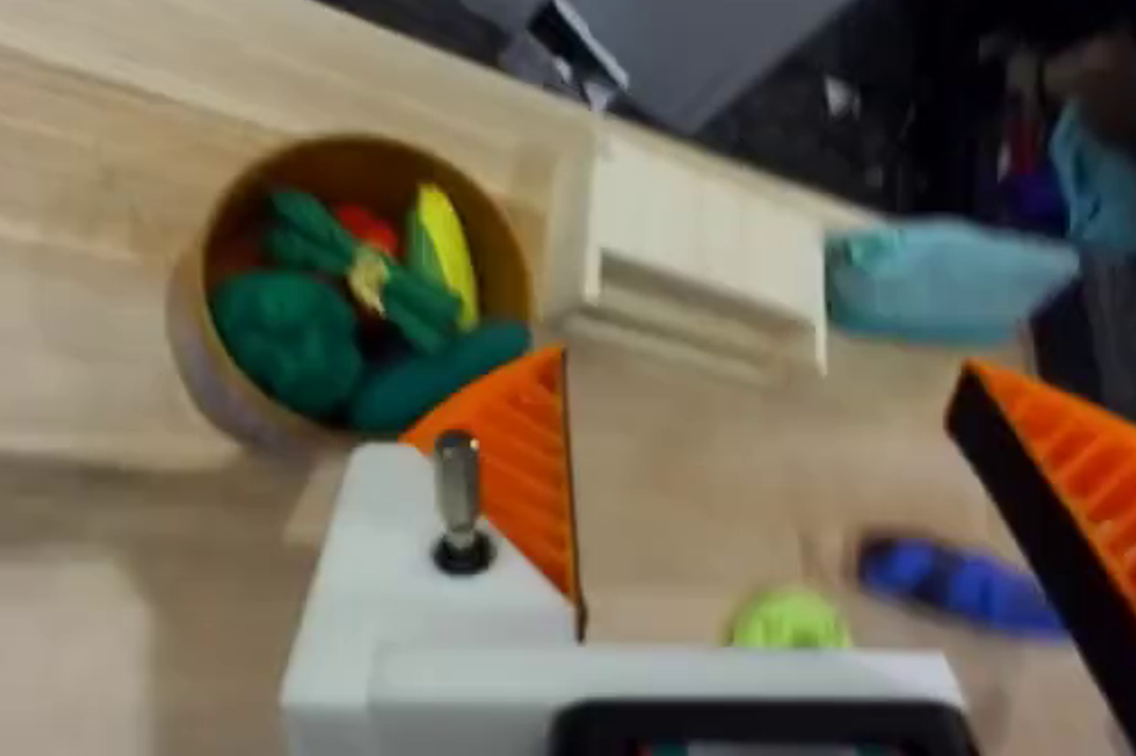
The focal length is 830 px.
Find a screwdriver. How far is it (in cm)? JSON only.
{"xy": [962, 586], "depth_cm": 56.2}
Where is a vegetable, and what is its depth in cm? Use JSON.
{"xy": [289, 334], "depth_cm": 31.6}
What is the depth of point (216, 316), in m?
0.320
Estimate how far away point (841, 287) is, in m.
0.591
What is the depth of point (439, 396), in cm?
33.6
